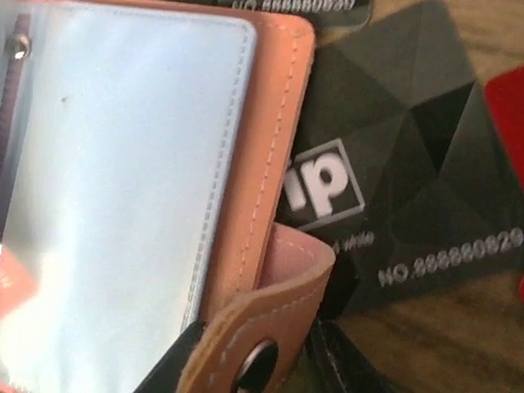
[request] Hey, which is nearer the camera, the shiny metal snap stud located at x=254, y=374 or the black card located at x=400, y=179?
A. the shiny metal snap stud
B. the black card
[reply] A
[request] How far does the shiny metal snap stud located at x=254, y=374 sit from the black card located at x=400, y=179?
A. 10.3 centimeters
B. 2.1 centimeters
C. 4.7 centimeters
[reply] C
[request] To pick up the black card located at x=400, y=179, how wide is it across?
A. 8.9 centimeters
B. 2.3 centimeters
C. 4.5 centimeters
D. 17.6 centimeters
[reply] C
